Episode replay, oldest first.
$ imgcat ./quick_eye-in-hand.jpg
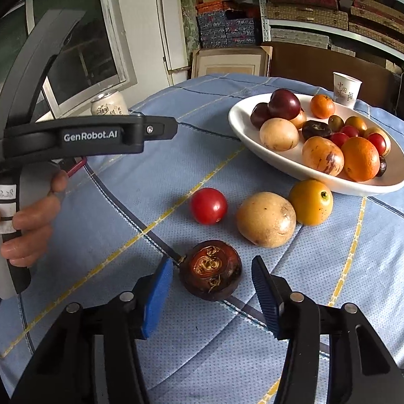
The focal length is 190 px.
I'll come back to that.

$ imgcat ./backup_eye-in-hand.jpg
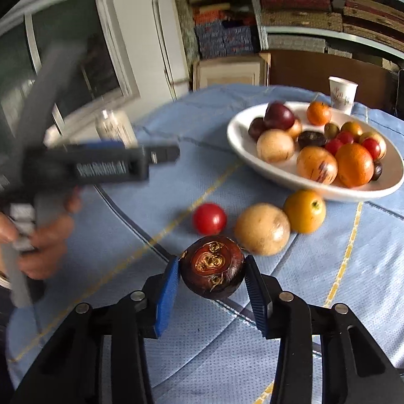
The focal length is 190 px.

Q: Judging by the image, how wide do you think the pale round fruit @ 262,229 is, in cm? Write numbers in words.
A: Four centimetres.
